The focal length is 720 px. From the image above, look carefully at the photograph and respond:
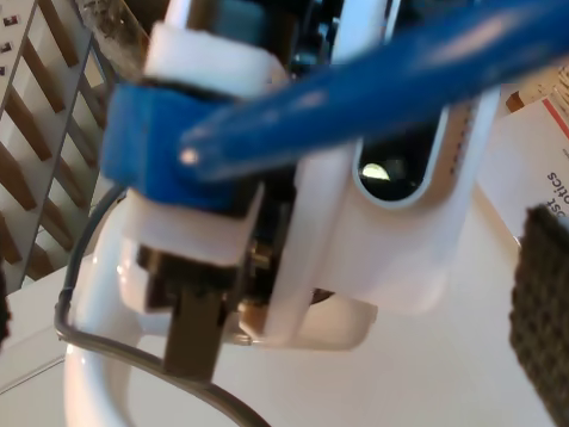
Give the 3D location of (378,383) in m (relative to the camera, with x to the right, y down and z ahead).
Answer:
(0.180, 0.324, 1.390)

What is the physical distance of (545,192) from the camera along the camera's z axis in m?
1.415

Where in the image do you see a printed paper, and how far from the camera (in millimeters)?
(558,164), 1438 millimeters

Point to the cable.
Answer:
[427,63]

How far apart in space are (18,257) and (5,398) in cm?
258.8

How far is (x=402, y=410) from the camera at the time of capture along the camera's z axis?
1.375 meters

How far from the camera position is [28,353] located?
136.4 cm

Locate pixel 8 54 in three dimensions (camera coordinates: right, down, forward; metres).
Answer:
(-1.249, -0.723, 3.313)

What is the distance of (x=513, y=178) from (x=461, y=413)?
0.462 m

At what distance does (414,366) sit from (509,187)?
0.393 metres

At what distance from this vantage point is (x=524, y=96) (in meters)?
1.560

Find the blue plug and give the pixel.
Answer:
[147, 150]

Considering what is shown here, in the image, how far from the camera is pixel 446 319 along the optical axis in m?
1.435

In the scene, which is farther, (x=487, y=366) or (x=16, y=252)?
(x=16, y=252)

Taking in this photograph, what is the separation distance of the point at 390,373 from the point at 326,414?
146 mm

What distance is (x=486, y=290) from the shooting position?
145.6cm

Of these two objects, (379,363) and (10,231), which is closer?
(379,363)

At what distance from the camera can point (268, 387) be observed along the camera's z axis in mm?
1378

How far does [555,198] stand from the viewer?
1.410m
